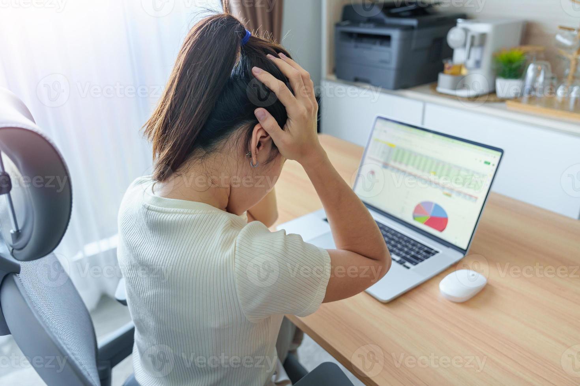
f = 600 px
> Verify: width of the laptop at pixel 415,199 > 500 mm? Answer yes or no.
No
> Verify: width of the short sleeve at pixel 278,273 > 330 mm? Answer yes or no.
No
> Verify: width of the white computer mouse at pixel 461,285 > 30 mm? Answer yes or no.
Yes
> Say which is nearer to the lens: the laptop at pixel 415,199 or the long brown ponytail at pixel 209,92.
The long brown ponytail
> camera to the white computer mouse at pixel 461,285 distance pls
About 113.9 cm
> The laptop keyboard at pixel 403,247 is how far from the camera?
About 130.0 cm
